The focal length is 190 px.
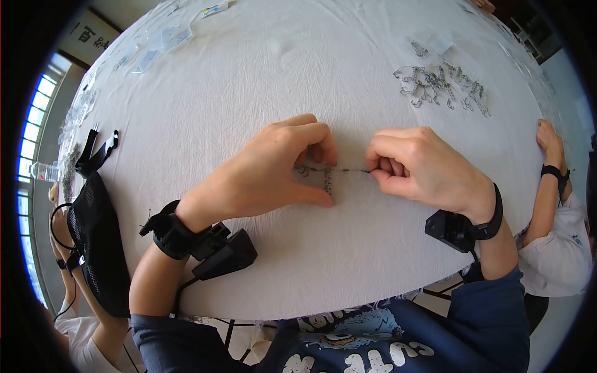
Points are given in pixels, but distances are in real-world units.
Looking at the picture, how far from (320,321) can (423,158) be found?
0.343 m

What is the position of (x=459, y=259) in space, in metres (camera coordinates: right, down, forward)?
(0.194, 0.084, 0.182)

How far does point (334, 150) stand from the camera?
0.175 metres

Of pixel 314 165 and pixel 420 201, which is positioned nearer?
pixel 420 201

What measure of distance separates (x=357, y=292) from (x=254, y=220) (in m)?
0.135

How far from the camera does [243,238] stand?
0.162 meters

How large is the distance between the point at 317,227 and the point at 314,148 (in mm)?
79

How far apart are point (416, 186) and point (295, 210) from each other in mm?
117

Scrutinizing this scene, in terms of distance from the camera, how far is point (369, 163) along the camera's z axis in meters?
0.181

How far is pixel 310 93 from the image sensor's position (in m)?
0.201

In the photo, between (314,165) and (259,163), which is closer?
(259,163)

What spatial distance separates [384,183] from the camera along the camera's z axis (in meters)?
0.170

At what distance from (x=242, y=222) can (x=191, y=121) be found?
15.0cm

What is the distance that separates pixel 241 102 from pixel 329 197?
6.08 inches

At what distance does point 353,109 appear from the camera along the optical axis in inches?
7.83

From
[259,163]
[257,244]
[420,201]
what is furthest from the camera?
[257,244]

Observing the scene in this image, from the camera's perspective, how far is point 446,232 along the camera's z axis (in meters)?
0.154

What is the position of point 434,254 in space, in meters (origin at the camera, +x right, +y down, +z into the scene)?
(0.148, 0.072, 0.185)

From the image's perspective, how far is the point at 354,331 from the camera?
0.277 meters

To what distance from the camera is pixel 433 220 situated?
0.564 ft

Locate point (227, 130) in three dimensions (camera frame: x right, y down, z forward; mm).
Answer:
(-96, -74, 198)

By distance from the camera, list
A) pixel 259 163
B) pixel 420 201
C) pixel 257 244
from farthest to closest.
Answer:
1. pixel 257 244
2. pixel 420 201
3. pixel 259 163
